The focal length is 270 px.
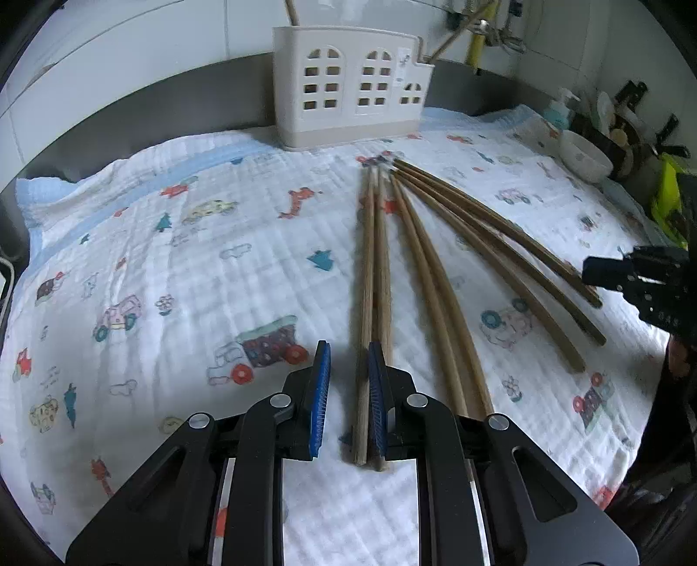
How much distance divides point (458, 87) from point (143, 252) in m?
0.55

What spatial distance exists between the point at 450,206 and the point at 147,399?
25.5 cm

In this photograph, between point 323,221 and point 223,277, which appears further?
point 323,221

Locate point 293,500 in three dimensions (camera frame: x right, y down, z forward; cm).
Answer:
(-2.5, 9.5, 8.6)

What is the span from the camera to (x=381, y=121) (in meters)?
0.28

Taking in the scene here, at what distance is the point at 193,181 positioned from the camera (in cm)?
22.7

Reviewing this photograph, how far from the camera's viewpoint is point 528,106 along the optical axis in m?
0.44

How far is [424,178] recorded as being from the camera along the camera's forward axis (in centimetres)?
22.7

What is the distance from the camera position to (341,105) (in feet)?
0.80

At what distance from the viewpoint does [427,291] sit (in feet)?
0.51

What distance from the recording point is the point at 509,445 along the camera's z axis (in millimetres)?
54

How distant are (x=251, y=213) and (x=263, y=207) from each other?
0.01 metres

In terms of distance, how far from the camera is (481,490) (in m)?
0.05

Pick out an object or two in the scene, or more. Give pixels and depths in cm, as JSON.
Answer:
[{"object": "cloth", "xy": [174, 270], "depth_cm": 15.8}]

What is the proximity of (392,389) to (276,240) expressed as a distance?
0.13 metres

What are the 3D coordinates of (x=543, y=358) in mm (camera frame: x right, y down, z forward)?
(121, 48, 132)

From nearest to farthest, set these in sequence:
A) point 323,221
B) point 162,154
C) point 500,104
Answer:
point 323,221, point 162,154, point 500,104

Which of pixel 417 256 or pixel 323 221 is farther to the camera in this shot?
pixel 323 221
